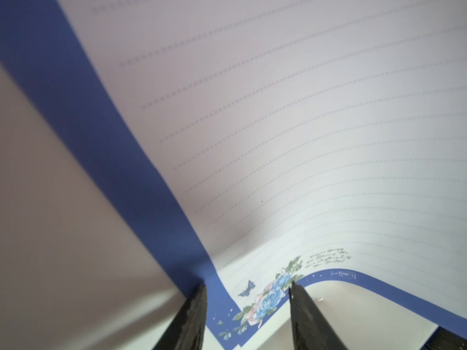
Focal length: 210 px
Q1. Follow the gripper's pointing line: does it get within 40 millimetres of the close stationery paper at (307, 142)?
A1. No.

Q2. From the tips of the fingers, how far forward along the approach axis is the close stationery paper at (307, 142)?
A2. The approach-axis offset between the TCP and the close stationery paper at (307, 142) is 0.017 metres.

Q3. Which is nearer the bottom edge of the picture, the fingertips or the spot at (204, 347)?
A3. The spot at (204, 347) is closer to the bottom edge than the fingertips.

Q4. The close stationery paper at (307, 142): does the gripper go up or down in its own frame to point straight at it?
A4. For pointing at the close stationery paper at (307, 142), the required vertical shift in the gripper's own frame is up.

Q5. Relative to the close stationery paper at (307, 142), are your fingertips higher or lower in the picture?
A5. The fingertips are lower in the picture.

